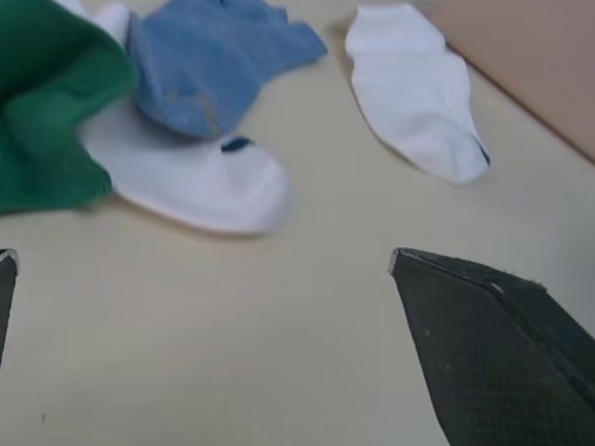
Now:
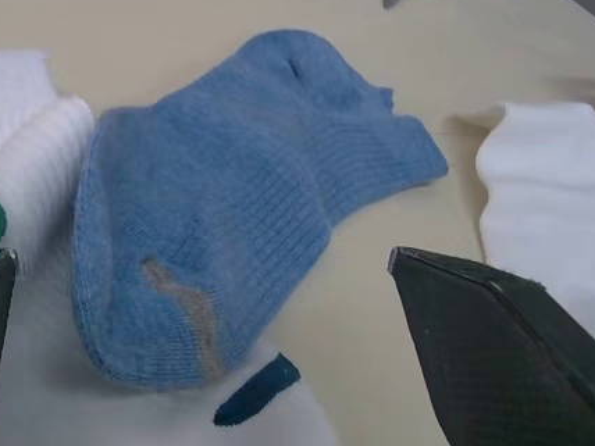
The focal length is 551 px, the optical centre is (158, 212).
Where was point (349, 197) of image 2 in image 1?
[269, 67]
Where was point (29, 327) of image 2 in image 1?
[122, 113]
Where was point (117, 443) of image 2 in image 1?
[178, 160]
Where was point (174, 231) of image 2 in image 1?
[176, 78]
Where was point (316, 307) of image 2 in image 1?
[260, 118]
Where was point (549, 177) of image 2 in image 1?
[391, 50]
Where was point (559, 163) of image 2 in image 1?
[396, 40]
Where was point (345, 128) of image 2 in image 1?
[259, 31]
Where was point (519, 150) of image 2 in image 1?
[370, 36]
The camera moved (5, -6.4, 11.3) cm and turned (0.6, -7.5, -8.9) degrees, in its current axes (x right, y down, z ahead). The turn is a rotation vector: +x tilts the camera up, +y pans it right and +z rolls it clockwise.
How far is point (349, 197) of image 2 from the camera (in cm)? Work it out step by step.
Match in image 1: (269, 67)
Lens distortion: small
With the camera's turn undone = (269, 67) rotated by (-0.6, 7.5, 8.9) degrees = (368, 93)
Shift in y = 93 - 197 = -104 px
Pixels from centre = 93 - 212 = -119 px
Depth = (focal length × move down - pixels from centre × move ahead) / shift = (551 × (-6.4) - (-119) × 11.3) / (-104) = (-3526.4 - (-1344.7)) / (-104) = -2181.7 / (-104) = 21.0 cm
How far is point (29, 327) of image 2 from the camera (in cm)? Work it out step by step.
Match in image 1: (122, 113)
Lens distortion: small
With the camera's turn undone = (122, 113) rotated by (-0.6, 7.5, 8.9) degrees = (209, 120)
Shift in y = 120 - 327 = -207 px
Pixels from centre = 120 - 212 = -92 px
Depth = (focal length × move down - pixels from centre × move ahead) / shift = (551 × (-6.4) - (-92) × 11.3) / (-207) = (-3526.4 - (-1039.6)) / (-207) = -2486.8 / (-207) = 12.0 cm
